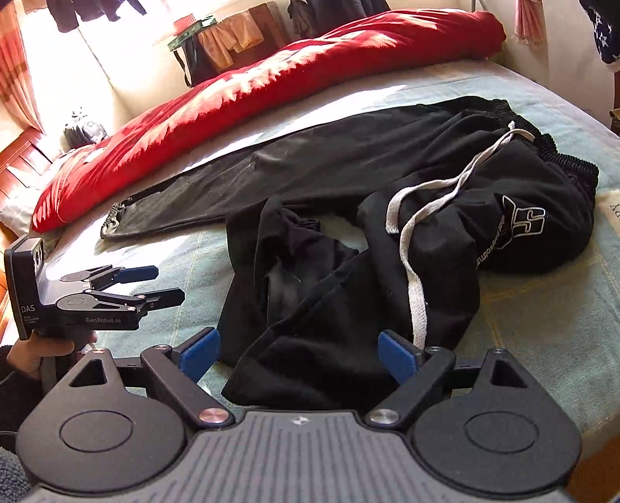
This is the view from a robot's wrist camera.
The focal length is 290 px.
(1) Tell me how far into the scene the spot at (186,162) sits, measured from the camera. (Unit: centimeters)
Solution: 66.1 centimeters
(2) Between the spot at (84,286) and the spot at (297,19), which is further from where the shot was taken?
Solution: the spot at (297,19)
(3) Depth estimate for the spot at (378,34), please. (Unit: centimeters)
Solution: 56.2 centimeters
